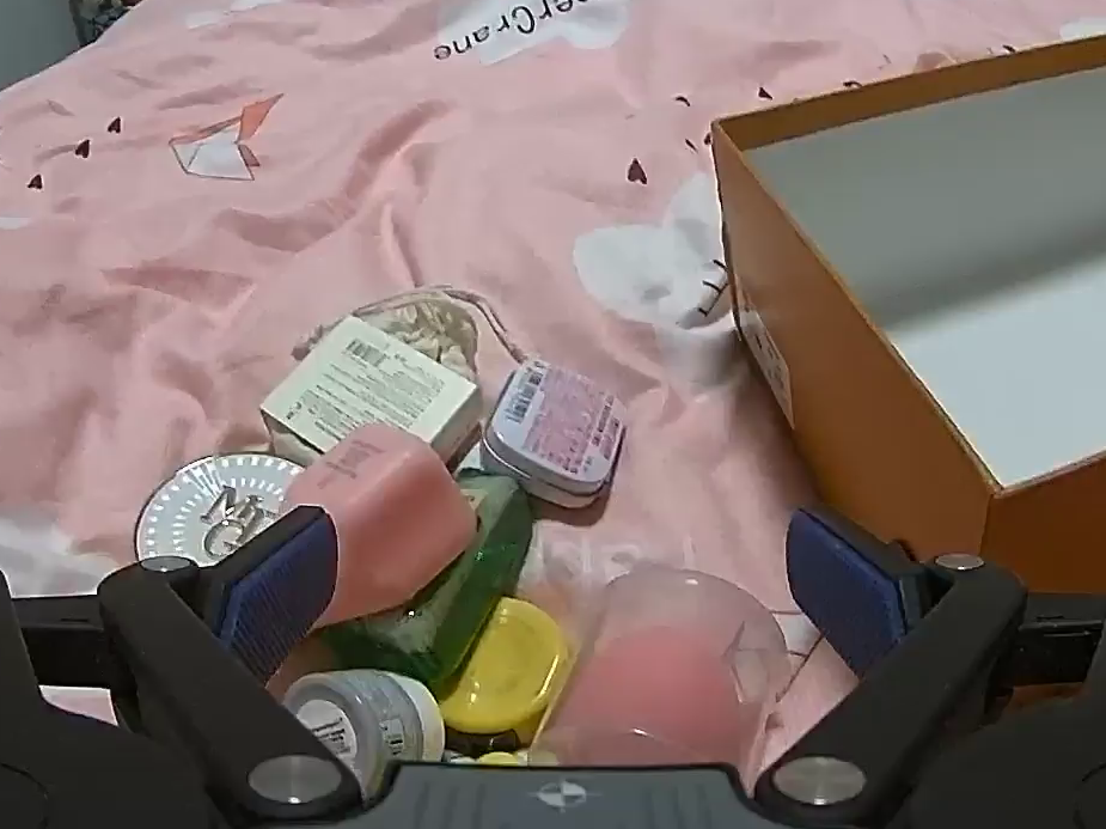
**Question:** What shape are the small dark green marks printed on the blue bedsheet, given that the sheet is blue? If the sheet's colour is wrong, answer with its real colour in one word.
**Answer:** Pink

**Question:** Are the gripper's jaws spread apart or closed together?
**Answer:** Open, spread apart

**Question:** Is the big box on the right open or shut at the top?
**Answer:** Open at the top

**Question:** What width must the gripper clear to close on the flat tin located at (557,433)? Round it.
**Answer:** 5 centimeters

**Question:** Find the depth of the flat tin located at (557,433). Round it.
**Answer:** 32 centimeters

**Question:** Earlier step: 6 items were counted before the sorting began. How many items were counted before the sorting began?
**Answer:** 6 items

